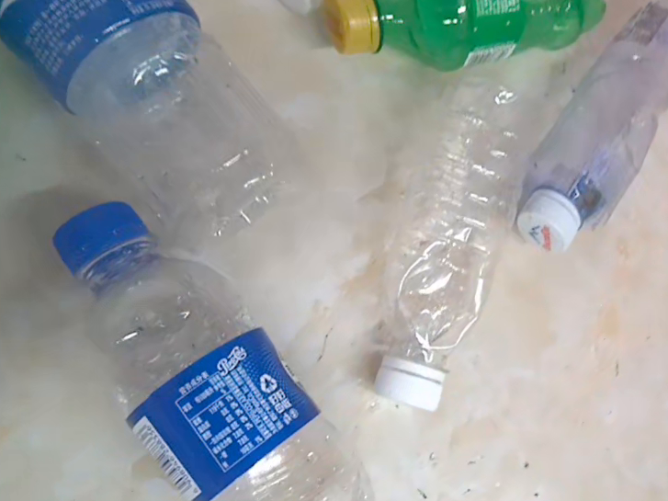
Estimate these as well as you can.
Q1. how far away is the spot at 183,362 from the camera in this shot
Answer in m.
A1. It's about 0.254 meters away.

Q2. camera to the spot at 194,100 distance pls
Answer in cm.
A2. The camera is 28.0 centimeters from the spot at 194,100.

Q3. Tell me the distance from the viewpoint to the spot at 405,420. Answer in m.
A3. I'd say 0.315 meters.

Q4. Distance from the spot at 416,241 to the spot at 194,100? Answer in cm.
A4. My estimate is 12.2 centimeters.

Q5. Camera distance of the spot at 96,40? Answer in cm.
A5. Its depth is about 26.9 centimeters.

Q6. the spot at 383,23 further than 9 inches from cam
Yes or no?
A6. Yes.

